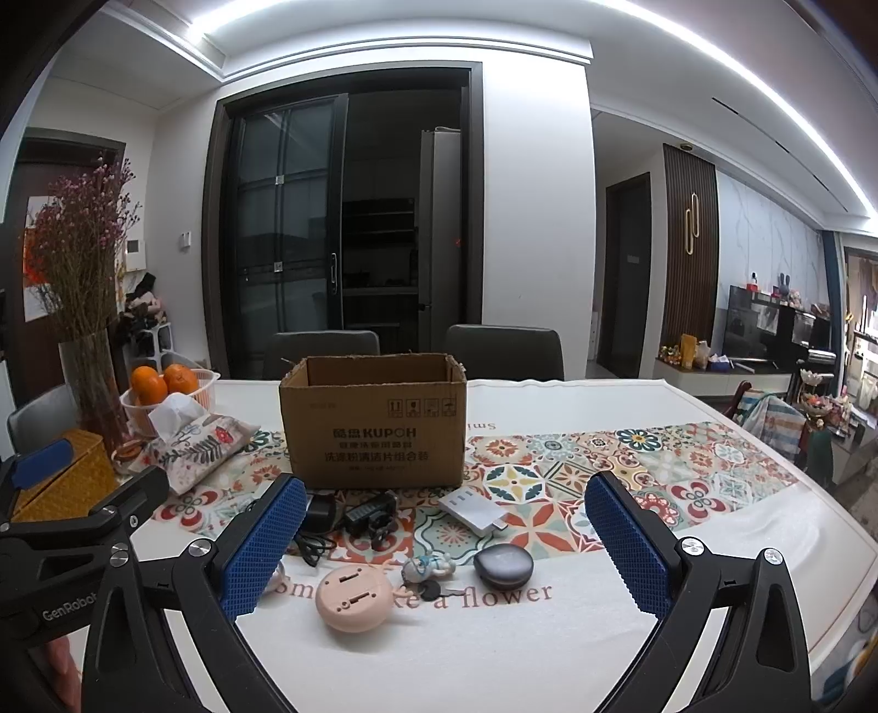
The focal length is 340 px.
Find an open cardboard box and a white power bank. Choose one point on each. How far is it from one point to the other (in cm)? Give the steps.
Open cardboard box: pixel (373, 425), depth ≈ 39.6 cm
White power bank: pixel (473, 511), depth ≈ 37.3 cm
Difference across the image ≈ 15.5 cm
Depth difference = 39.6 − 37.3 = 2.3 cm
Distance = √(difference across the image² + depth difference²) = √(15.5² + 2.3²) = 15.7 cm
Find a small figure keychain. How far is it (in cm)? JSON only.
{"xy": [428, 567], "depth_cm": 28.7}
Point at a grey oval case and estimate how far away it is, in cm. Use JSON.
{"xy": [502, 565], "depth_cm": 28.3}
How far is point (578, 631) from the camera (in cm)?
22.1
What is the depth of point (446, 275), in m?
1.783
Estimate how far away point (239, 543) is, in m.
0.070
